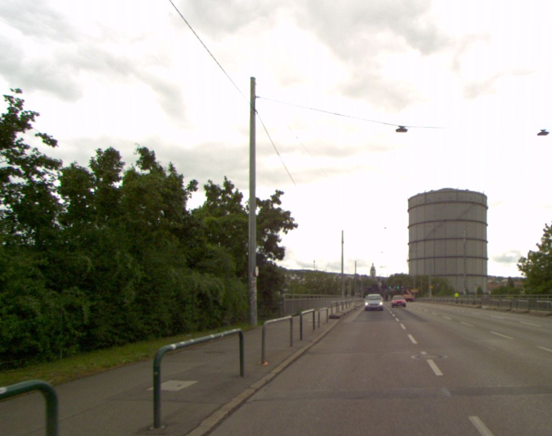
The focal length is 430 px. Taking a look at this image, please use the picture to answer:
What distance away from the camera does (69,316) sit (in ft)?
35.2

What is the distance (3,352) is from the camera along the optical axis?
8.90 meters

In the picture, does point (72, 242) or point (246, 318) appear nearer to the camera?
point (72, 242)

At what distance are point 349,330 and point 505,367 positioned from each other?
33.9 ft

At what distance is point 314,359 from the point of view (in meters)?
10.7

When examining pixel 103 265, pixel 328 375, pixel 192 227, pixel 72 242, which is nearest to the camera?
pixel 328 375

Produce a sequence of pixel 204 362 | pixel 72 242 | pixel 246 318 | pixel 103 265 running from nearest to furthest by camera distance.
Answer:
pixel 204 362, pixel 103 265, pixel 72 242, pixel 246 318

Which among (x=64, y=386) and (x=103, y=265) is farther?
(x=103, y=265)

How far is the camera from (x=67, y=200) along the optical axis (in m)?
11.7

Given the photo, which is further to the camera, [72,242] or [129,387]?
[72,242]

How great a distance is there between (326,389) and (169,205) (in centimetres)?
968

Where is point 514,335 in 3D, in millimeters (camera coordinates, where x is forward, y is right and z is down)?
(14566, 9082, 4343)

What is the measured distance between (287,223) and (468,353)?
55.7 feet

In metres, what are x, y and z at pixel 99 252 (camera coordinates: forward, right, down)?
(11.18, -3.88, 0.90)

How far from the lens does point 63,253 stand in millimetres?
11059

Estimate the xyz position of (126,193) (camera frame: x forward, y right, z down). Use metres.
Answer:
(14.25, -4.09, -0.58)

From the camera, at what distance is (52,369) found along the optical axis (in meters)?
9.72

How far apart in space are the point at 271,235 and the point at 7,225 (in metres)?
15.7

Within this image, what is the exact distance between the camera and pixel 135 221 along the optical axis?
12.8m

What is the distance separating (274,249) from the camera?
79.8 feet

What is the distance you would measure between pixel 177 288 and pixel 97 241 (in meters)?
3.54

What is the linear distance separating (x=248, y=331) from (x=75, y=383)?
9410 millimetres

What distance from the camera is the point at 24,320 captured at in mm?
10773
